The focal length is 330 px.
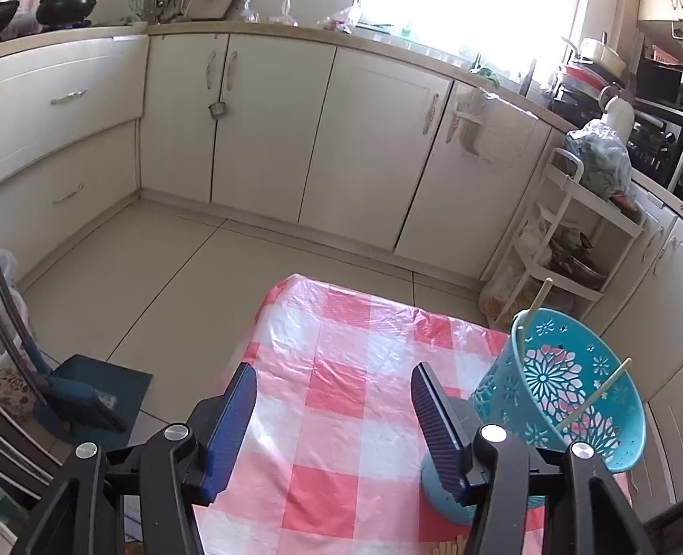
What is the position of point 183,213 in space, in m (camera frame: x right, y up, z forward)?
(-0.654, 0.269, 1.222)

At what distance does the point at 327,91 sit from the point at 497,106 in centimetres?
51.4

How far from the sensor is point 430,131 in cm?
92.6

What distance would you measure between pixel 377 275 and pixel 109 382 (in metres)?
0.947

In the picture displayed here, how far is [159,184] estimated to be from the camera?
117.6cm

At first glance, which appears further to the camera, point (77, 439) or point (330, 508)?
point (77, 439)

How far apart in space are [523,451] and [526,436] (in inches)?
3.86

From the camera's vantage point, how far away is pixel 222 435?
7.7 cm

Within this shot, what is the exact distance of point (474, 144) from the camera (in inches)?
32.56

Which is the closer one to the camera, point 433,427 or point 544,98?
point 433,427

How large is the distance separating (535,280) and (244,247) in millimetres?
1033

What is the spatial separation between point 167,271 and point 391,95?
2.966ft

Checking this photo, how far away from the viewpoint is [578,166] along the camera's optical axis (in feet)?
2.256

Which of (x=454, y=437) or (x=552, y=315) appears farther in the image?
(x=552, y=315)

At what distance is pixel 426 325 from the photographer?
395 millimetres

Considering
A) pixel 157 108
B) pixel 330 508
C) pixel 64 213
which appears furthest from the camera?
pixel 157 108

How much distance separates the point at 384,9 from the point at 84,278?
1.663 m

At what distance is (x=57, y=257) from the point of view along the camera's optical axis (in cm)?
81.6

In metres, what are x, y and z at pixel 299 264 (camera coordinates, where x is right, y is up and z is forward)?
(-0.147, 0.048, 1.141)

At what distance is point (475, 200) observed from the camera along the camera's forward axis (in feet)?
3.352

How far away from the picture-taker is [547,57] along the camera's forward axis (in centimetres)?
107.4

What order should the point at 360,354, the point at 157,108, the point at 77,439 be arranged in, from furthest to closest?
the point at 157,108 > the point at 77,439 > the point at 360,354

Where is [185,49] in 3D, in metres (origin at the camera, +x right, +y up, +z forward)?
(-0.532, 0.802, 0.828)
